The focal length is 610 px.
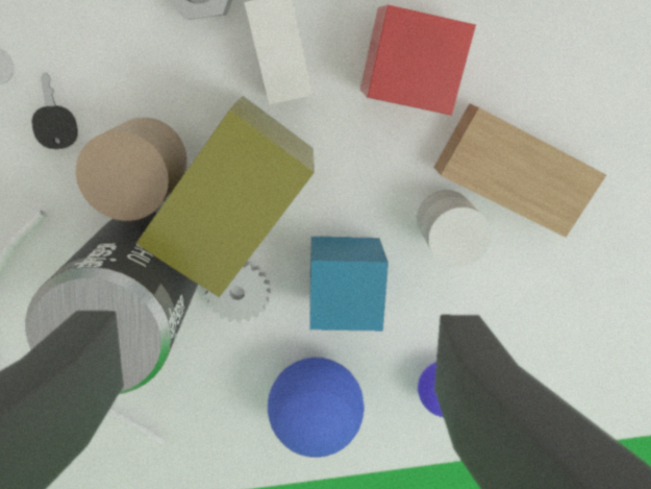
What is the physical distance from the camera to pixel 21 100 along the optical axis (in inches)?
14.76

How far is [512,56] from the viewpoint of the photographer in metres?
0.38

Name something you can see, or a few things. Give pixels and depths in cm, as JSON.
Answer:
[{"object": "gear", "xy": [244, 301], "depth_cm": 41.6}, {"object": "cylinder", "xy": [131, 168], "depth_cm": 33.4}, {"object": "cube", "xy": [416, 58], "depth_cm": 32.7}, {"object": "can", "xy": [120, 288], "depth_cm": 30.0}, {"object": "block", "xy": [229, 197], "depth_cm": 32.5}]

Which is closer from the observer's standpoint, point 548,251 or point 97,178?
point 97,178

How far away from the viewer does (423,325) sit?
0.43 meters

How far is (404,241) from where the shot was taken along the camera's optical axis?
41.3cm

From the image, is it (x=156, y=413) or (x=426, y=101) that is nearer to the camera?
(x=426, y=101)

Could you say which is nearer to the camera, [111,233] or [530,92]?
[111,233]

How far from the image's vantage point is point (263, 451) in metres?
0.47

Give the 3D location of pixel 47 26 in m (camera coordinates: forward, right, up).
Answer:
(0.361, -0.166, 0.130)

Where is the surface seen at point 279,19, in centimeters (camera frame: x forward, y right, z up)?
(33.2, -2.5, 12.3)

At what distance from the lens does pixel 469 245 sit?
1.211 ft

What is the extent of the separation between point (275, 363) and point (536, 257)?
7.87 inches

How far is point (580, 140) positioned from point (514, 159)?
5.6 cm

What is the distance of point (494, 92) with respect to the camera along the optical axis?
0.38 m

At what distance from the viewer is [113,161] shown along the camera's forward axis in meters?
0.33

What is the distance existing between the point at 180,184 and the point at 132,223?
64 millimetres

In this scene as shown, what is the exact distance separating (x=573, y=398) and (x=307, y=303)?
21.6 centimetres
